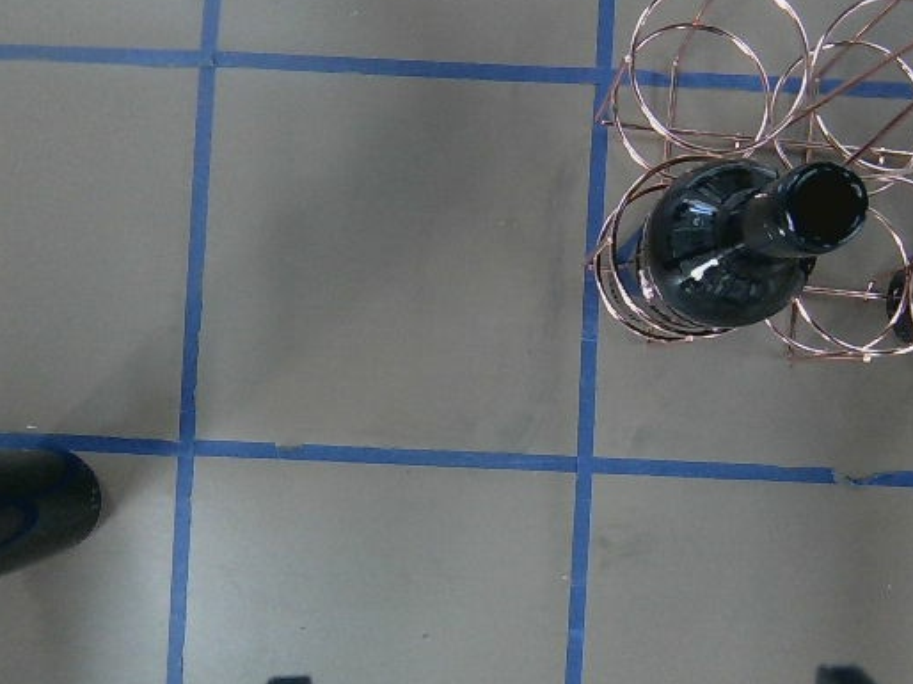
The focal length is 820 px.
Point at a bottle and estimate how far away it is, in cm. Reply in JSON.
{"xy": [736, 233], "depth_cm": 30.5}
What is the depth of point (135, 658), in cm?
50.4
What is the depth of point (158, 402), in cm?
50.4
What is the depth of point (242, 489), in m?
0.504
